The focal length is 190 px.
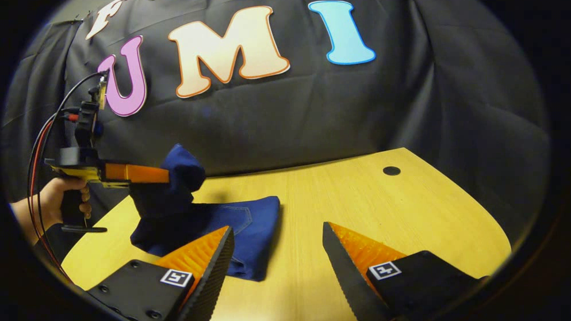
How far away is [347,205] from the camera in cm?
39.9

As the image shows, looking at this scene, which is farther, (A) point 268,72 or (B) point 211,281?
(A) point 268,72

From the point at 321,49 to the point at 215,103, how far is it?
1.199 feet

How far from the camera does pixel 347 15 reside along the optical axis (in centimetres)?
37.4

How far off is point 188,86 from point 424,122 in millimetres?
824

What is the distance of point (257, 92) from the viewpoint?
1.611 feet

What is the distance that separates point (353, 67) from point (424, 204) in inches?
18.14

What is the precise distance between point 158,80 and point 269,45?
373 mm

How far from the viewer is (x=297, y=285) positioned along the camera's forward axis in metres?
0.233

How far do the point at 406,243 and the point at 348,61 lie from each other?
53.9cm

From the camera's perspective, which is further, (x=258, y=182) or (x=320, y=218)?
(x=258, y=182)

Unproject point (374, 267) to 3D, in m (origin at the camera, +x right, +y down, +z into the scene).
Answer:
(0.048, 0.066, 0.074)

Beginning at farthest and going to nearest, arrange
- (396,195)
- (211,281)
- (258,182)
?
(258,182)
(396,195)
(211,281)

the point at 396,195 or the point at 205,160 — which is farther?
the point at 205,160

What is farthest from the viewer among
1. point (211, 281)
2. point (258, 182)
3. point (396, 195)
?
point (258, 182)

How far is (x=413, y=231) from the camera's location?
0.270m

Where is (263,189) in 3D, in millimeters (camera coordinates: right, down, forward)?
(-65, 97, 528)

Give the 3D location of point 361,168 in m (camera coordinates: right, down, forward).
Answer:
(0.233, 0.032, 0.527)

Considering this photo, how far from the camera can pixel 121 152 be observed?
0.548 meters

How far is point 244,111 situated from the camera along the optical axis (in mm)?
518

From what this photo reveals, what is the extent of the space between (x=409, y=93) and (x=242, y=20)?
1.985ft

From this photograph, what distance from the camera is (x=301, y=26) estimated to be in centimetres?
40.6

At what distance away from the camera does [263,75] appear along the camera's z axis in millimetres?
467
